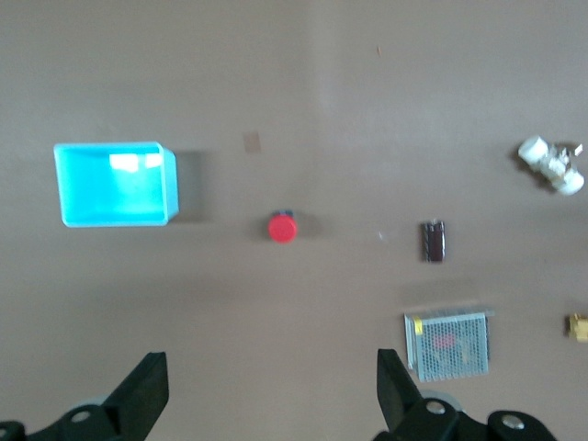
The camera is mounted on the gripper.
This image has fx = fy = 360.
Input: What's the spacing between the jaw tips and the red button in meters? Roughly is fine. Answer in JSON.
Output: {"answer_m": 0.33}
